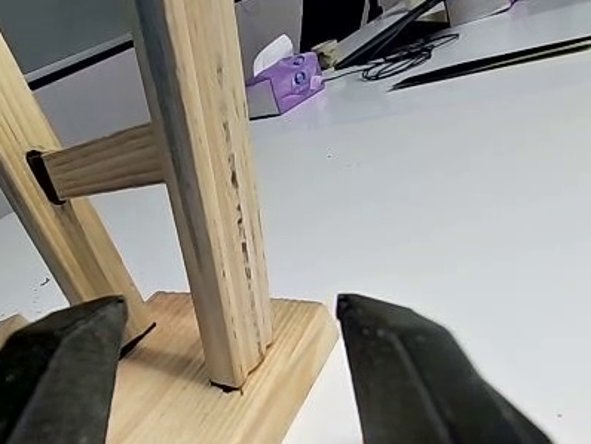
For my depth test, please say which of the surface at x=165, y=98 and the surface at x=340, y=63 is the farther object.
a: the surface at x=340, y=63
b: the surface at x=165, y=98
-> a
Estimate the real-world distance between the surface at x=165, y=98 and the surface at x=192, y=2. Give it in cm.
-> 3 centimeters
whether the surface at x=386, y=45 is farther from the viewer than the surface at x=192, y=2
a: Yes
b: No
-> a
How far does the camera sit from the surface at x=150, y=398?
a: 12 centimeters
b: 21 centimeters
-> b
